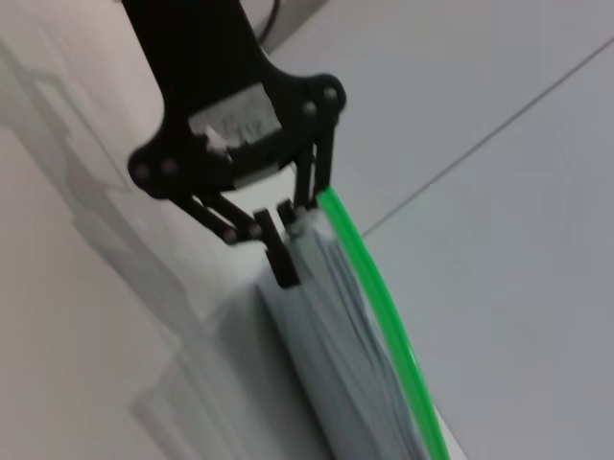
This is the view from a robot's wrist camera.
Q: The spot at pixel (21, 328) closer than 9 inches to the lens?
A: Yes
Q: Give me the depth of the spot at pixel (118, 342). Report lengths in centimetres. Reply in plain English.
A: The spot at pixel (118, 342) is at a depth of 20.8 centimetres.
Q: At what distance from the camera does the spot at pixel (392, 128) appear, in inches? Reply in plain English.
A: The depth of the spot at pixel (392, 128) is 29.8 inches.
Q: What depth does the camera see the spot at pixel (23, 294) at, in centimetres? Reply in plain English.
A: Looking through the camera, the spot at pixel (23, 294) is about 18.5 centimetres away.
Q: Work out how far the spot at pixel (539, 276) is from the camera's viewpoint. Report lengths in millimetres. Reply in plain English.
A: In camera coordinates, the spot at pixel (539, 276) has a depth of 528 millimetres.
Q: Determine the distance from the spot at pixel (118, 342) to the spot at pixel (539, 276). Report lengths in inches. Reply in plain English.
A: distance from the spot at pixel (118, 342) to the spot at pixel (539, 276) is roughly 16.6 inches
